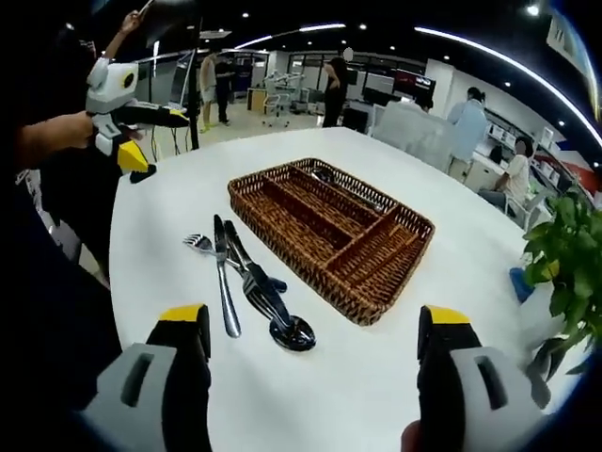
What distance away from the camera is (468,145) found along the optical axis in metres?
1.420

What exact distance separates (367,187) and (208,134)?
3923 millimetres

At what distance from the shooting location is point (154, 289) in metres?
0.217

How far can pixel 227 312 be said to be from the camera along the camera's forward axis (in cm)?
22.3

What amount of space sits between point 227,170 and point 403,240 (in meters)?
0.479

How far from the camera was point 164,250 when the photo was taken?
27.6 centimetres

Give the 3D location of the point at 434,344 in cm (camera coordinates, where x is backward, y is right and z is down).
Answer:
(-6.1, 5.3, 5.4)

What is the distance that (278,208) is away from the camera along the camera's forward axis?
0.398 m

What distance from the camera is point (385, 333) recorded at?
226 millimetres

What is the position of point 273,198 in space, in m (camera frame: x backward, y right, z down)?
(-0.413, -0.081, -0.045)

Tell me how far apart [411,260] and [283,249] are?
228 millimetres

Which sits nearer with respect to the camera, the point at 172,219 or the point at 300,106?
the point at 172,219

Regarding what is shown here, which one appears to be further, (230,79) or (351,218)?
(230,79)

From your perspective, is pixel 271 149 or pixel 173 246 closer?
pixel 173 246

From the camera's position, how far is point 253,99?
4458 millimetres

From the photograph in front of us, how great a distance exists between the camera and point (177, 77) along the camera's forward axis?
1.842 feet

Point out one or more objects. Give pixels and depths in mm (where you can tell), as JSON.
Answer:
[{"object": "potted green plant", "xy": [569, 245]}, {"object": "round white table", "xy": [160, 212], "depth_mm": 345}, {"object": "small spoon", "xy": [324, 174], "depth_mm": 480}, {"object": "brown wicker cutlery tray", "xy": [293, 259], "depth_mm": 278}, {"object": "knife", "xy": [226, 292], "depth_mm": 244}, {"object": "fork", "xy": [198, 242], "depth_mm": 294}]

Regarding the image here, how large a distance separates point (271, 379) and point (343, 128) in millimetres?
1196
